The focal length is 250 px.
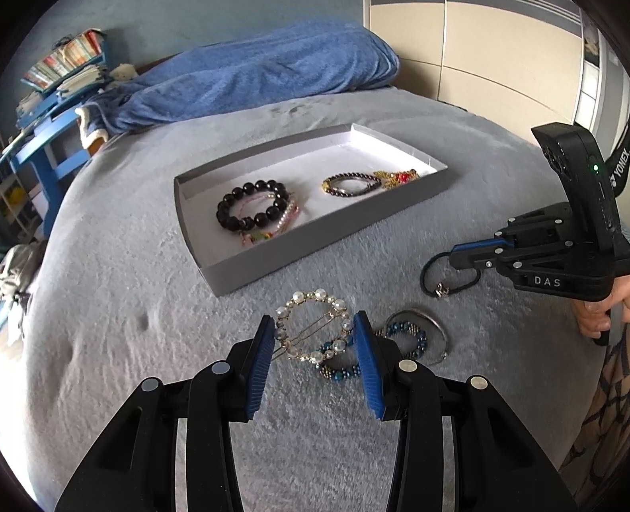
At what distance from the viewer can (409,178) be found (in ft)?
0.878

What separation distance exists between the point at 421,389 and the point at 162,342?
17.9 centimetres

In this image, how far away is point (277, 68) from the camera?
765 mm

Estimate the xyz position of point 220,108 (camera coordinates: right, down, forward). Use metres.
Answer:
(-0.351, -0.549, 0.747)

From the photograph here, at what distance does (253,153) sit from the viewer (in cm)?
31.3

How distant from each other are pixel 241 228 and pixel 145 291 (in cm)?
11.3

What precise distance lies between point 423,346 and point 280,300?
0.108m

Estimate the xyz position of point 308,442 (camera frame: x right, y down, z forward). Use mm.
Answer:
(-4, 105, 109)

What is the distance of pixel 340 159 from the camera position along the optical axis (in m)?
0.337

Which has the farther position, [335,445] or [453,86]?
[453,86]

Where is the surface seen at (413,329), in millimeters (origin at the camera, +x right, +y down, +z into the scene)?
(69, 51, 156)

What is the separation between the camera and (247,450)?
104 millimetres

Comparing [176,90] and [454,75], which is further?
[454,75]

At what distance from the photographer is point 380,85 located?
2.951 feet

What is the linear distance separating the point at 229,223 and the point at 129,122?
839mm

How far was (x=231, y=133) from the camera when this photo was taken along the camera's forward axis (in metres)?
0.476

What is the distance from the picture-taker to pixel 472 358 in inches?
5.33

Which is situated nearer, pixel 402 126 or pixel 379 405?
pixel 379 405

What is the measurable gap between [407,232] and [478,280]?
0.276 feet

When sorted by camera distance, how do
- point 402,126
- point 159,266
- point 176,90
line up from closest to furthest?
point 159,266, point 402,126, point 176,90

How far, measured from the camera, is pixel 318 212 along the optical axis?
25.2cm

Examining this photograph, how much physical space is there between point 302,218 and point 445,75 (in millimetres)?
1618

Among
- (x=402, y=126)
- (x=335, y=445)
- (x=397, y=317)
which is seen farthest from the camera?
(x=402, y=126)
